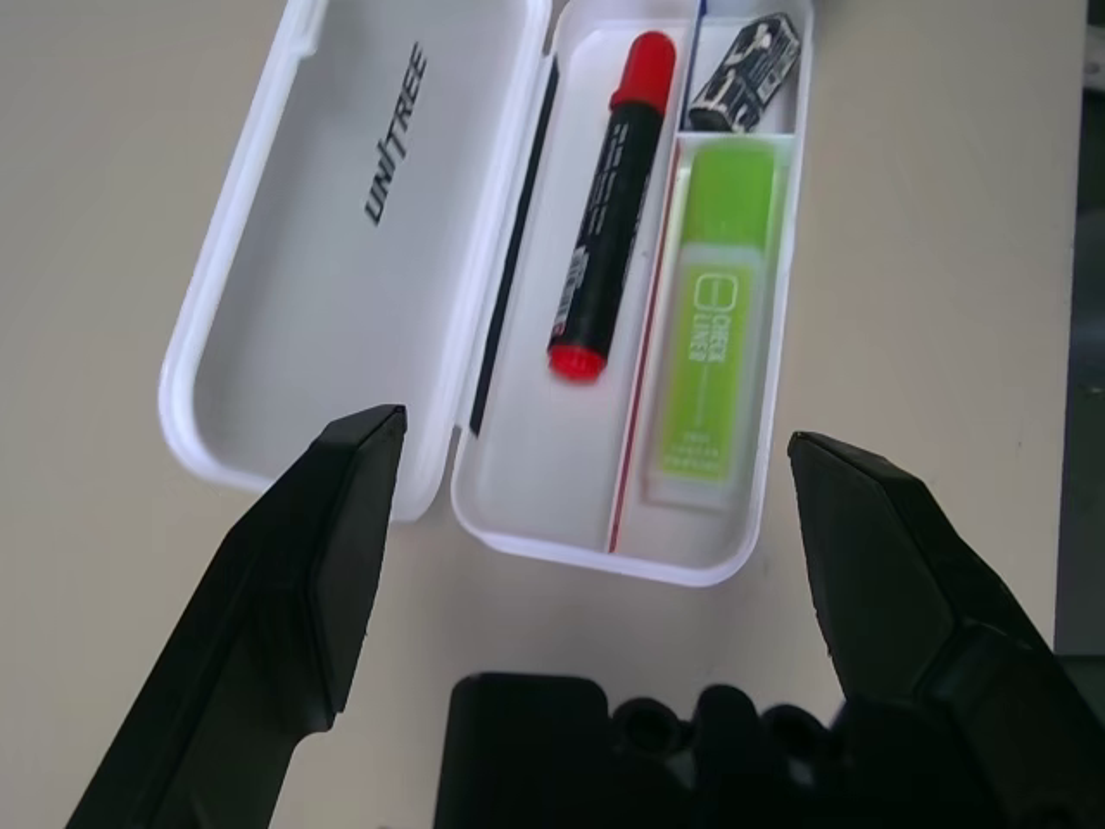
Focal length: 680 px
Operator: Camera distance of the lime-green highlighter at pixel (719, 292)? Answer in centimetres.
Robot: 20.0 centimetres
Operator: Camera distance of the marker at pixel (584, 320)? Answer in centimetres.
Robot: 20.3 centimetres
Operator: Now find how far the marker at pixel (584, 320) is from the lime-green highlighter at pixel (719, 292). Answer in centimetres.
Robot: 4.0 centimetres
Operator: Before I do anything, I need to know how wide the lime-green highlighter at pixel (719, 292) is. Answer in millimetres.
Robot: 26 millimetres
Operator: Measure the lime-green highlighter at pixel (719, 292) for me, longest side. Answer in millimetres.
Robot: 115 millimetres
